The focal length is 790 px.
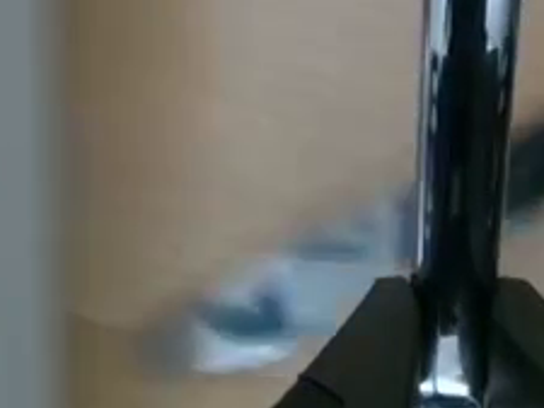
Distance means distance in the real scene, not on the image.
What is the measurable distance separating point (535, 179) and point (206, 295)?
7.4 cm

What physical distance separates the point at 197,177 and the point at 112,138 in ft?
0.07

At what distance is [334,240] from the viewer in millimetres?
161

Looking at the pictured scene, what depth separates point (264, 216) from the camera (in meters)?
0.17

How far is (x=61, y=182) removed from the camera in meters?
0.18

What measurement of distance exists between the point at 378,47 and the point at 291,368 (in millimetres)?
70

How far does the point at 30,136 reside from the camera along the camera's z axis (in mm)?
172

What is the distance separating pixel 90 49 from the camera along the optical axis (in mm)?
170

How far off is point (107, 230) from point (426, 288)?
9.5cm

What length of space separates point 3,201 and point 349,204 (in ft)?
0.25

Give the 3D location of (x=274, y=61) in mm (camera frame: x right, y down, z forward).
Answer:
(1, -29, 159)

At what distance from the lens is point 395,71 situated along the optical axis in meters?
0.15

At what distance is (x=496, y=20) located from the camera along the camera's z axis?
0.09 metres

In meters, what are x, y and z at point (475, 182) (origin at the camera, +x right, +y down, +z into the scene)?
(0.025, -0.003, 0.096)

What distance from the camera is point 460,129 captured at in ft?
0.31

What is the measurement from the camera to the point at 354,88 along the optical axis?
15.5 cm

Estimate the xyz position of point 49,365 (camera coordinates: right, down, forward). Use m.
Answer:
(-0.048, 0.036, 0.181)

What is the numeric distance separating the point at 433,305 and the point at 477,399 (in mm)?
14
